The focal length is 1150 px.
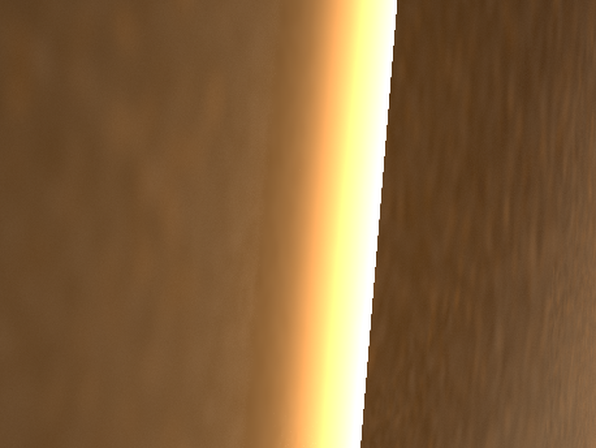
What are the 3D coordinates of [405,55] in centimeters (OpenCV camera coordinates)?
(10, -16, 110)

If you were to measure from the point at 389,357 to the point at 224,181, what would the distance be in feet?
1.03

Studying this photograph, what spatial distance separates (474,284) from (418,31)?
0.41m

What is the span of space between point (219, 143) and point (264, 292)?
0.16 meters

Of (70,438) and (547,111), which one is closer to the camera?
(70,438)

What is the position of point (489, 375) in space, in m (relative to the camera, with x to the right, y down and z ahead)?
(0.26, 0.21, 1.56)

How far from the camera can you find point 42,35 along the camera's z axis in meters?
0.65

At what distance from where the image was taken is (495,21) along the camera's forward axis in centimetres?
145

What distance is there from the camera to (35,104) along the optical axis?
647mm

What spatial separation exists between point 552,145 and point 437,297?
0.72 meters

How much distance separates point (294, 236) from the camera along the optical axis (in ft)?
3.38

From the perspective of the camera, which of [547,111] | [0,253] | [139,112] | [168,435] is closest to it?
[0,253]

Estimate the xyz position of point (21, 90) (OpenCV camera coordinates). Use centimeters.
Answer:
(-15, -7, 63)

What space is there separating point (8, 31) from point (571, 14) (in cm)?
154

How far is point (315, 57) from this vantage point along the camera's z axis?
3.46 feet

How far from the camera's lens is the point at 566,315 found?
7.18 ft

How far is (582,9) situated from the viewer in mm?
2108

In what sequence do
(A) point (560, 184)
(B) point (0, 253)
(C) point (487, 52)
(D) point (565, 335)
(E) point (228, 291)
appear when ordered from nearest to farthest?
(B) point (0, 253) < (E) point (228, 291) < (C) point (487, 52) < (A) point (560, 184) < (D) point (565, 335)

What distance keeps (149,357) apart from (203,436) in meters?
0.12

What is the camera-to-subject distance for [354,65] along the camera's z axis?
1162 mm

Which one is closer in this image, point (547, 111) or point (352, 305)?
point (352, 305)

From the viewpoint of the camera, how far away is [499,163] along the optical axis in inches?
59.9

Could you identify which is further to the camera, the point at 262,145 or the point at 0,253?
the point at 262,145
